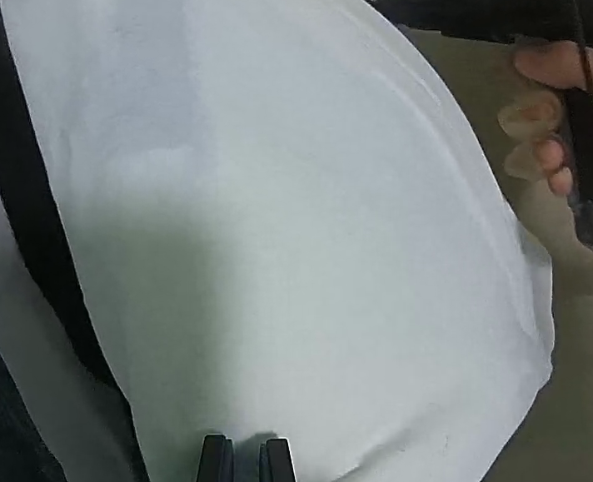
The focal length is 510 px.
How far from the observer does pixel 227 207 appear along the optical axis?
165 mm

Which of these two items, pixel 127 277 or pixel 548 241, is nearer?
pixel 127 277

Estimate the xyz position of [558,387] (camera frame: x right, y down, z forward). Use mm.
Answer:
(262, 134, 445)

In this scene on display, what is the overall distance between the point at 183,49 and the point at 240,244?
76 millimetres

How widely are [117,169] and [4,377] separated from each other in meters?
0.158

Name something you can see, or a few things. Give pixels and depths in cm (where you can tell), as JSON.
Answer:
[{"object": "black band", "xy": [25, 181]}, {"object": "white garment", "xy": [241, 214], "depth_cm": 16.7}]

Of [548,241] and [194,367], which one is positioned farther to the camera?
[548,241]

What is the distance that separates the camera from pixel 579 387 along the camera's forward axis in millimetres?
434

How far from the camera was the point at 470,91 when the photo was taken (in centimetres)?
39.1

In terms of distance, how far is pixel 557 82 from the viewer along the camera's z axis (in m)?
0.221

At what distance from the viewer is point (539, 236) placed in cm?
40.9

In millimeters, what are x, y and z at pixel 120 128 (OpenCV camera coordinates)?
(-56, -38, 159)

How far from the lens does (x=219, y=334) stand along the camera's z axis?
15.0cm

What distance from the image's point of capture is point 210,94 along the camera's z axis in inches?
6.89

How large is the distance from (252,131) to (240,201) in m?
0.029

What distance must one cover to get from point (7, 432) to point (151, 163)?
176 mm

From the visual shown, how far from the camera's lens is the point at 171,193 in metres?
0.157
